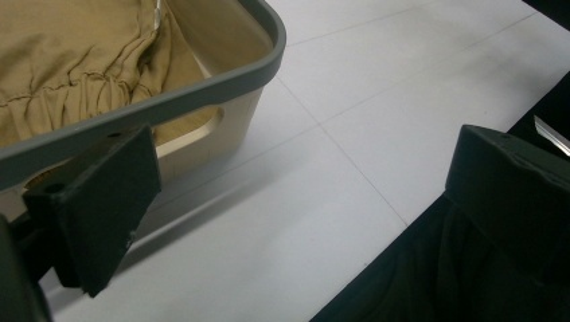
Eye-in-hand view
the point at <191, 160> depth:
180 millimetres
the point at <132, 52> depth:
183 millimetres
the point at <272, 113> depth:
242 millimetres
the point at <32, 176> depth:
98 millimetres
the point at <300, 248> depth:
186 millimetres
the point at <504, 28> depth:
453 millimetres
